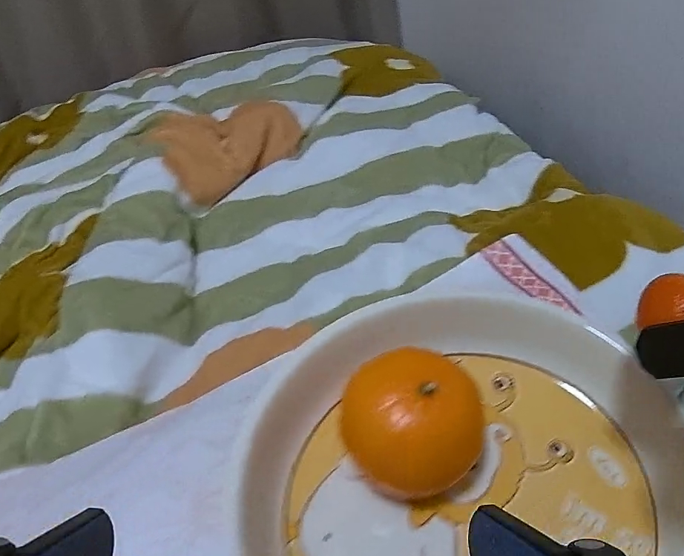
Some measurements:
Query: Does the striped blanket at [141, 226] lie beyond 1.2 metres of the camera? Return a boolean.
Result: false
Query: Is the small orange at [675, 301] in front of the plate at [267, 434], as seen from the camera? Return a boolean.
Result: true
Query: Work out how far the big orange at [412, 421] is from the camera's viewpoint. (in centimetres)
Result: It's 19.3 centimetres away.
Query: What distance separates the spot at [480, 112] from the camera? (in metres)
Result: It's roughly 0.822 metres from the lens.
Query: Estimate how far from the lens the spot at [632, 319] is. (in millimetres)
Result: Estimated at 433 millimetres.
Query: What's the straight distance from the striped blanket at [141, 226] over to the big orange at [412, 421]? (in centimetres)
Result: Approximately 50.0 centimetres.
